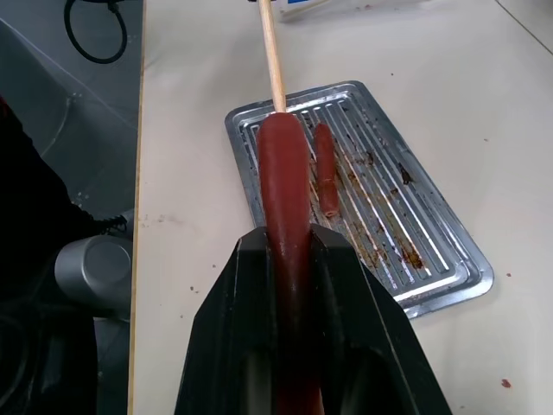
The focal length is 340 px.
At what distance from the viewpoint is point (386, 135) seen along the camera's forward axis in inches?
11.02

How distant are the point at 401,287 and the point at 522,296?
71mm

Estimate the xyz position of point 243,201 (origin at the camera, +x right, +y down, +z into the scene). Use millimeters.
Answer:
(-24, -4, 278)

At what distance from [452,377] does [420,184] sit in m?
0.128

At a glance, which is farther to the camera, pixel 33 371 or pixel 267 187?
pixel 33 371

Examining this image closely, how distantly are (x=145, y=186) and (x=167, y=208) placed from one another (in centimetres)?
3.2

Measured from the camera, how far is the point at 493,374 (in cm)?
19.2

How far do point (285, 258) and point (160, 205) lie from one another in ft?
0.740

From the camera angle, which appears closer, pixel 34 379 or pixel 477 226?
pixel 477 226

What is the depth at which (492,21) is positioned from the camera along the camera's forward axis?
34.5 centimetres

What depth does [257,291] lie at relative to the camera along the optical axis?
65 mm

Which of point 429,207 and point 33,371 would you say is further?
point 33,371

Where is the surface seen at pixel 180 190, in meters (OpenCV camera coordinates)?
(-0.079, -0.013, 0.292)

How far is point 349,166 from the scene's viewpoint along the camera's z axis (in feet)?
0.899

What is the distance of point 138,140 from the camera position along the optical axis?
328 mm

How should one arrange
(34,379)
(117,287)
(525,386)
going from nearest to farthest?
(525,386) < (34,379) < (117,287)

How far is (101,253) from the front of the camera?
0.406 m

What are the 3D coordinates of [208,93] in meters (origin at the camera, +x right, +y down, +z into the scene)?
(-0.065, -0.114, 0.348)

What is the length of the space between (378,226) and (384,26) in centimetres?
24.3

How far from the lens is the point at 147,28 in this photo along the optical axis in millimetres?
428

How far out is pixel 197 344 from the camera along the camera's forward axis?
61 mm

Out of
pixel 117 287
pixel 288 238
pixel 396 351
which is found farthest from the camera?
pixel 117 287

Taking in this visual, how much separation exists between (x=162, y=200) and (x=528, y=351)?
0.272 m
